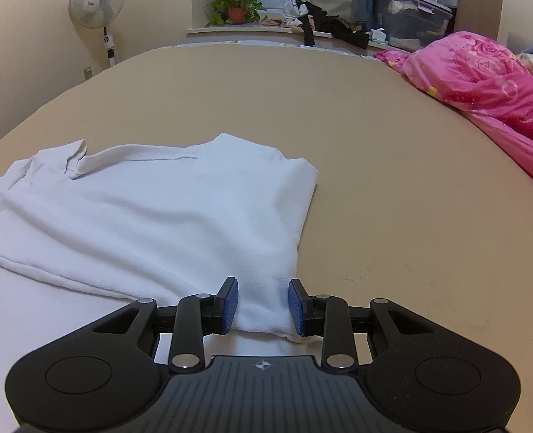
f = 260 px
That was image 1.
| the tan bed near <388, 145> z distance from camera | 373 mm |
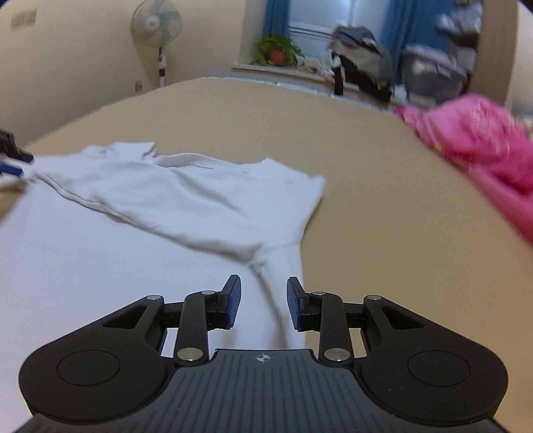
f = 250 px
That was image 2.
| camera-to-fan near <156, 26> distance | 1313 mm |
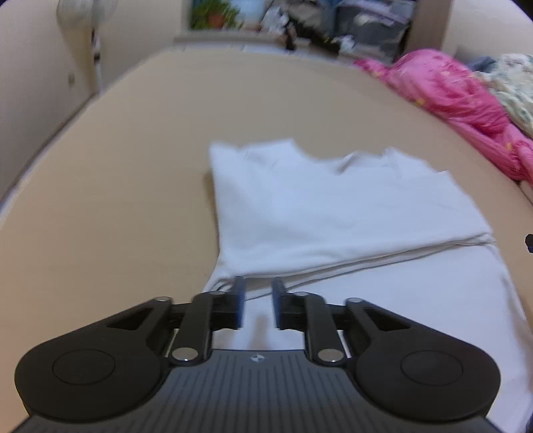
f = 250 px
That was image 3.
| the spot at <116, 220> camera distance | 256 mm |
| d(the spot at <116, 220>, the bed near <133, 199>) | 37 mm |
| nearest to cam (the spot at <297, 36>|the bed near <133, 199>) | The bed near <133, 199> |
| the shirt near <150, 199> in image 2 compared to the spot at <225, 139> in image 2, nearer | The shirt near <150, 199> in image 2 |
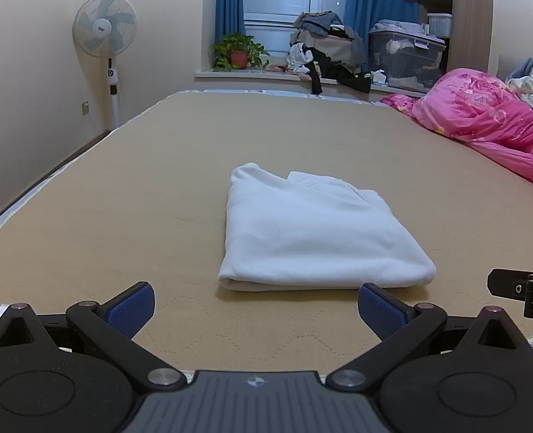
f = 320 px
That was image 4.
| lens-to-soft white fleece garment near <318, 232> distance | 391 mm |
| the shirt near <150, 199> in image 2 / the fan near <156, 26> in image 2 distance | 1894 mm |
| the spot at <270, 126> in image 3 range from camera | 452 mm |
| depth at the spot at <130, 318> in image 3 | 79 mm |
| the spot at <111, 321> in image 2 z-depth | 69 mm |
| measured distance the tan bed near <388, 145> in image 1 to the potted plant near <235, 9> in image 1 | 2004 mm |
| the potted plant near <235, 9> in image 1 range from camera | 1604 mm |
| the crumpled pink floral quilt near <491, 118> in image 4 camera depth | 984 mm |
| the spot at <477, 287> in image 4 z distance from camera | 376 mm |
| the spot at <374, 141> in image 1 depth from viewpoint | 377 mm |
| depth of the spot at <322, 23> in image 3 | 1593 mm |
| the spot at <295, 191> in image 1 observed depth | 216 mm |
